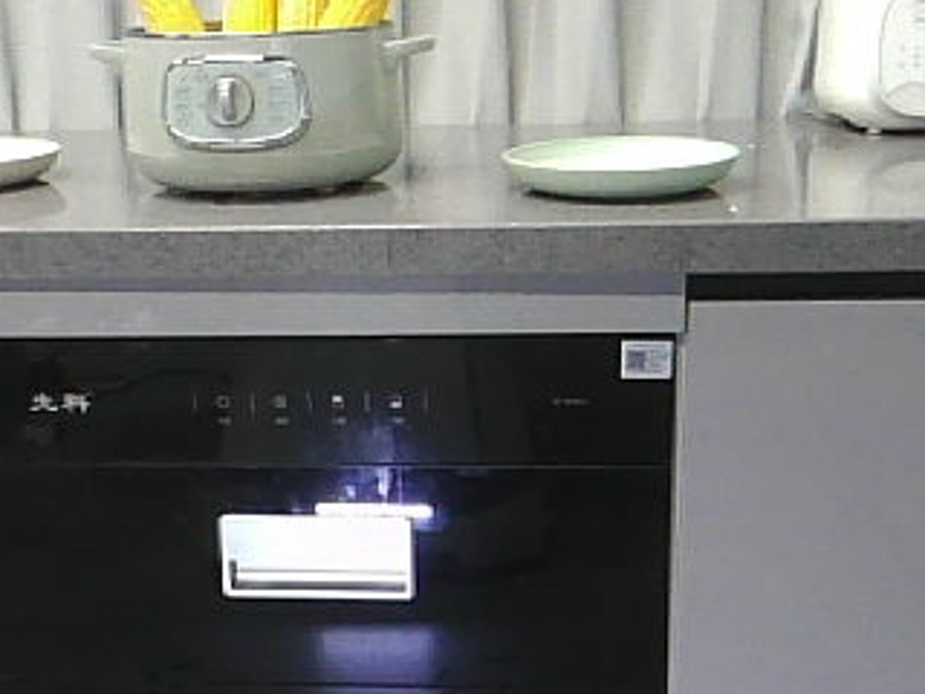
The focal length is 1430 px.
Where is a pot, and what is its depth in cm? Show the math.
Position in the image: (229, 111)
Edges: (121, 112), (404, 105)
Span in pixels = √((404 − 121)² + (112 − 105)²) = 283 px
Physical span ≈ 25.5 cm
Depth = focal length × physical span ÷ span in pixels = 1430 × 25.5 ÷ 283 = 128.9 cm
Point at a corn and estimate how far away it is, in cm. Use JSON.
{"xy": [166, 7], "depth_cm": 142.6}
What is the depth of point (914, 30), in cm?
139.4
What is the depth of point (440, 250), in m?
1.097
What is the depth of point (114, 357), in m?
1.164
